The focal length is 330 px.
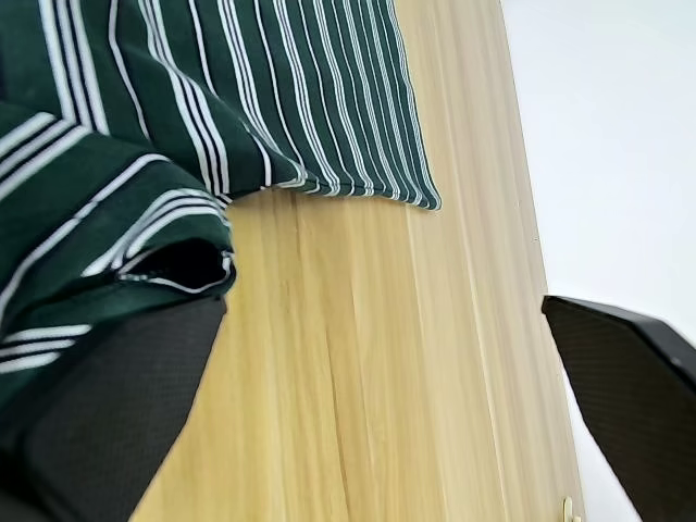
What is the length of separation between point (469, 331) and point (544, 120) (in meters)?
0.495

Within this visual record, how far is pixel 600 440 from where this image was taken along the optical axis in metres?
0.077

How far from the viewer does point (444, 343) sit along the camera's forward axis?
326 mm

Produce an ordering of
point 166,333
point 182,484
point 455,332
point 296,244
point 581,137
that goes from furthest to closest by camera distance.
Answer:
point 581,137 → point 455,332 → point 296,244 → point 182,484 → point 166,333

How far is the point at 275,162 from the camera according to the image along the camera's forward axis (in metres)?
0.143

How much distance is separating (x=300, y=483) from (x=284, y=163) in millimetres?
150

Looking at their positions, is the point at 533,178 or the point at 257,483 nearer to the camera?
the point at 257,483

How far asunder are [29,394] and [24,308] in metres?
0.045

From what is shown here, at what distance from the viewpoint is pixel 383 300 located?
248 mm

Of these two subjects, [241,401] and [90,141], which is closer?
[90,141]

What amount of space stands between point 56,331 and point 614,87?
0.792 metres

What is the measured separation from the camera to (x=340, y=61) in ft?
0.798

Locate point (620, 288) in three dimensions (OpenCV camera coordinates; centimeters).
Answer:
(44.8, 1.6, 56.2)

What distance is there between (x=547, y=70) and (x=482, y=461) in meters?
0.692

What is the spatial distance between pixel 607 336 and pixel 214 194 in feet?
0.437

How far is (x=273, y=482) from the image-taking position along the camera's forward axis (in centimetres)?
14.5

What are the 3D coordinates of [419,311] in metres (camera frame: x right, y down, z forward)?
(0.056, 0.029, 0.293)

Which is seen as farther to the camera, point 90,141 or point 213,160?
point 213,160

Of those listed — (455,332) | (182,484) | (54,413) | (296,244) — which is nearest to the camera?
(54,413)

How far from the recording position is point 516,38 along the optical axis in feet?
2.163

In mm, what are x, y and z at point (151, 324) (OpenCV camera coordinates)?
(-41, 9, 66)

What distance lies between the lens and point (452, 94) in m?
0.422

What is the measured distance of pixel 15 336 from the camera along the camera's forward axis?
78mm
